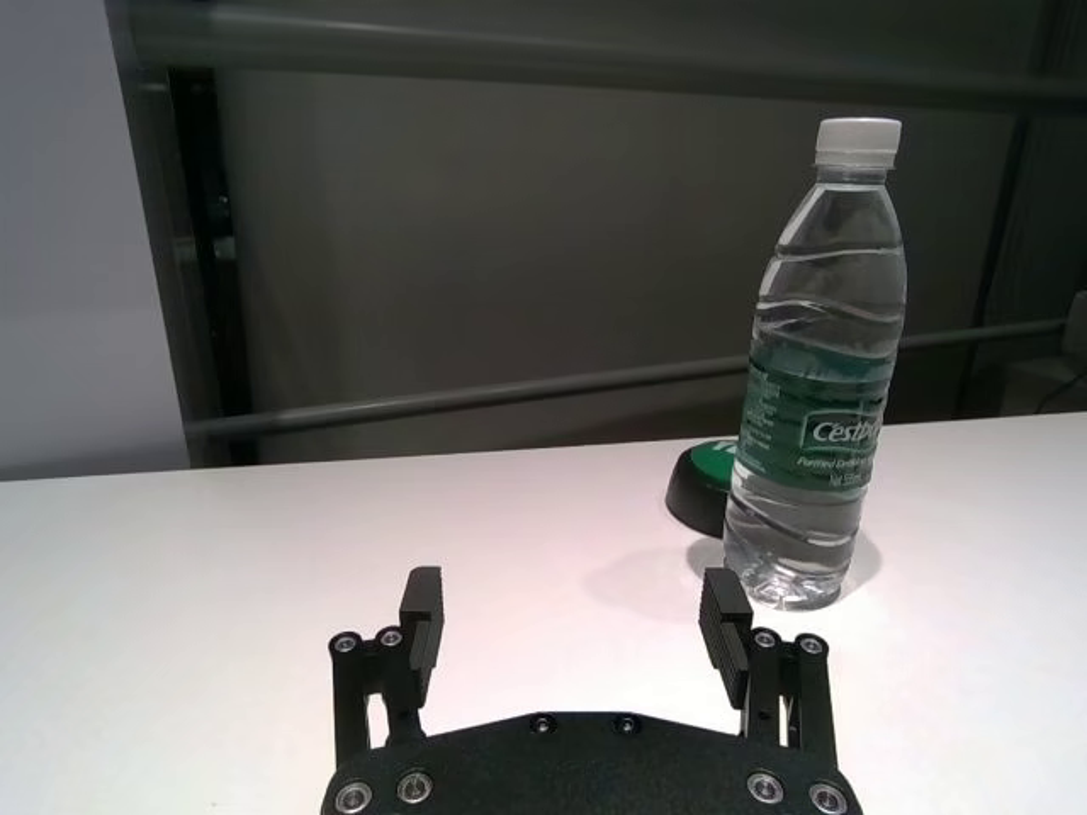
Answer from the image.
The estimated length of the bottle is 0.21 meters.
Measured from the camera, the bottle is 0.27 meters away.
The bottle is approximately 0.06 meters in width.
